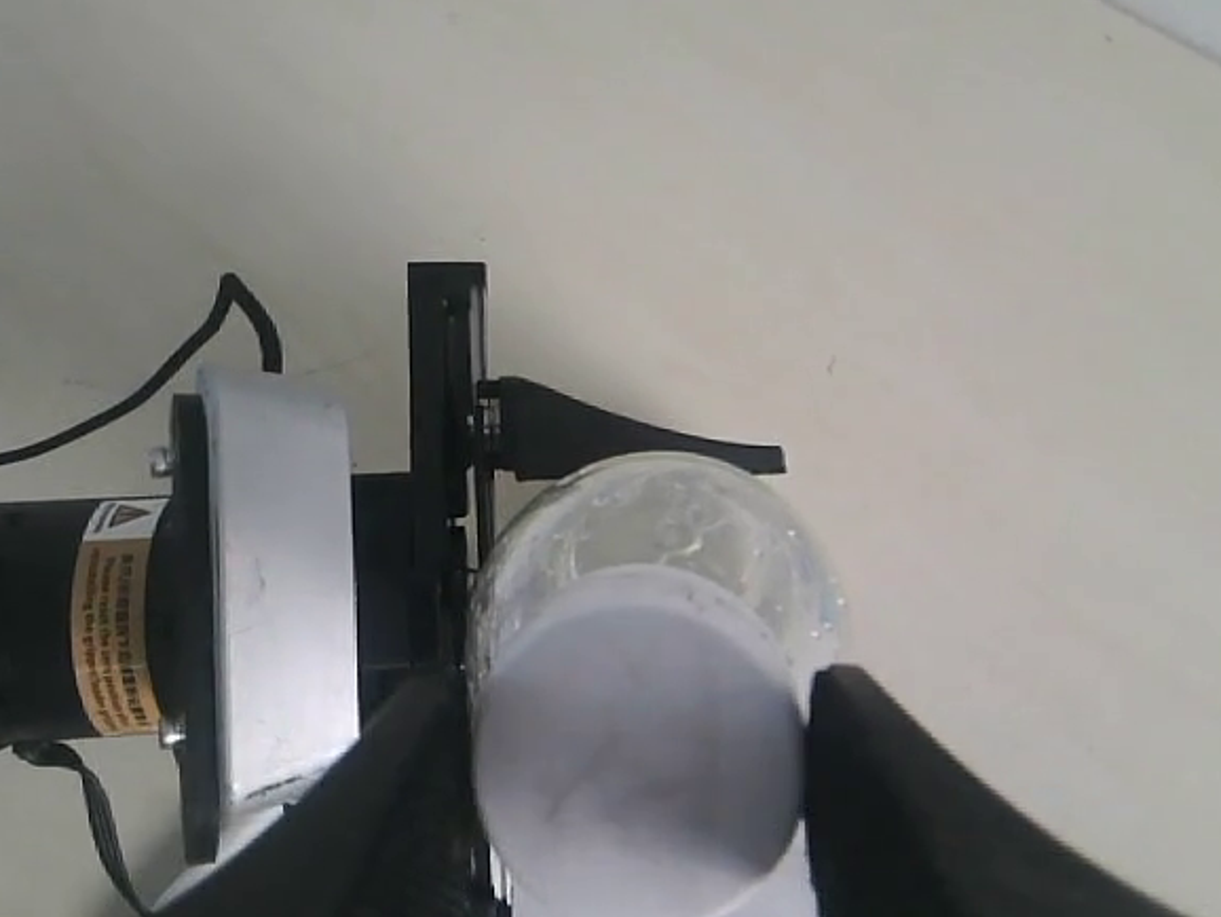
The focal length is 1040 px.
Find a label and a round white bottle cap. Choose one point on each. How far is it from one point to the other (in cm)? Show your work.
Label: pixel (113, 679), depth ~ 22.9 cm
Round white bottle cap: pixel (639, 721), depth ~ 10.7 cm
Gap across the image ~ 11.5 cm
Depth gap = 22.9 - 10.7 = 12.2 cm
Total distance = sqrt(gap across the image**2 + depth gap**2) = sqrt(11.5**2 + 12.2**2) = 16.8 cm
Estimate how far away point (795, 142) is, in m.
0.383
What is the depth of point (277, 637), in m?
0.174
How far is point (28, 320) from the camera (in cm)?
39.1
